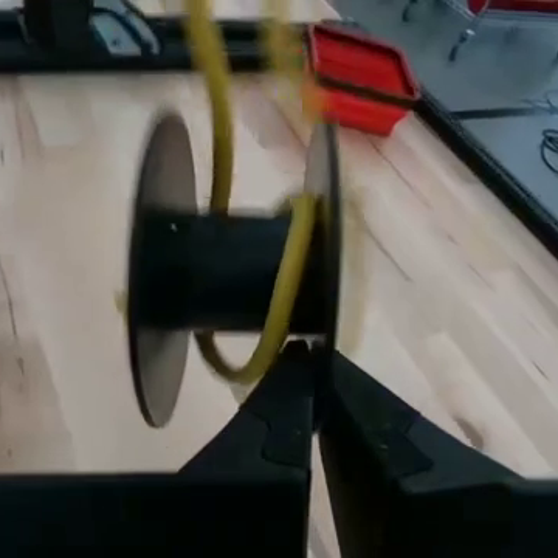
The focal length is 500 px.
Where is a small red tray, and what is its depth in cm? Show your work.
Location: (369, 92)
Endpoints: (311, 67), (416, 100)
Size in pixels = sqrt((416 - 311)^2 + (100 - 67)^2) = 110 px
Actual size: about 10.8 cm
Distance = focal length * actual size / size in pixels = 500 * 10.8 / 110 = 49.1 cm
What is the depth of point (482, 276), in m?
0.43
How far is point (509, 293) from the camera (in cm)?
42.6
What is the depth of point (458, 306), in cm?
39.8
